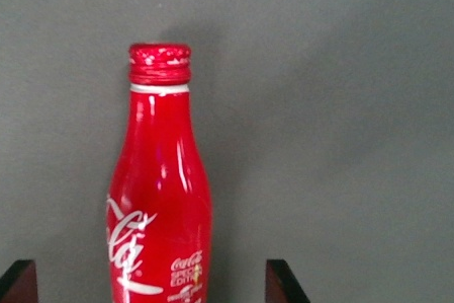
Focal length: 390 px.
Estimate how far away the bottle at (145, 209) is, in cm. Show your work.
True size ≈ 4.7 cm
Endpoints: (106, 209), (210, 209)
Size in the image = 210 − 106 = 104 px
Distance = focal length × true size ÷ size in the image = 390 × 4.7 ÷ 104 = 17.6 cm
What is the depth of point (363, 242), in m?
0.23
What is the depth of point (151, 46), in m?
0.16
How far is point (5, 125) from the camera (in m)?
0.20
